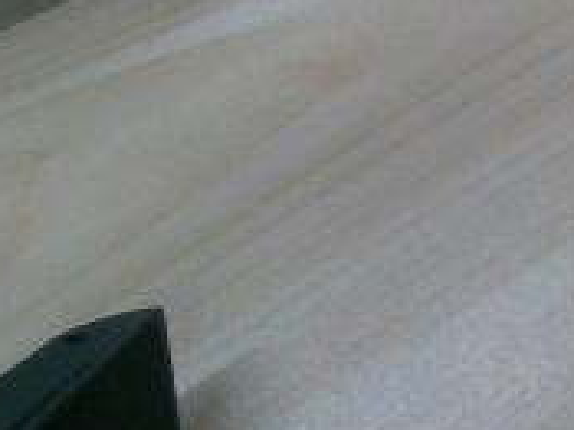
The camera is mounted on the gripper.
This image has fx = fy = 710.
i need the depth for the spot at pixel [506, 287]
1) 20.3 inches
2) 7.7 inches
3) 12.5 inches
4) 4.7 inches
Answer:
4
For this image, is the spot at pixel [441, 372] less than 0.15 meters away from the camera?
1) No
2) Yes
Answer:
2
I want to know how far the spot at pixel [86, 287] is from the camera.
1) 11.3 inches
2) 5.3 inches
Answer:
2
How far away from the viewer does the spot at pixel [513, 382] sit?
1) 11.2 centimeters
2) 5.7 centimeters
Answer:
1
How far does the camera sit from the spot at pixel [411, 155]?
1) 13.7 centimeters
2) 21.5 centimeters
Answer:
1
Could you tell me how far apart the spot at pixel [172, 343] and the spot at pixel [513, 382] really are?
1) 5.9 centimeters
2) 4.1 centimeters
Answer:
1
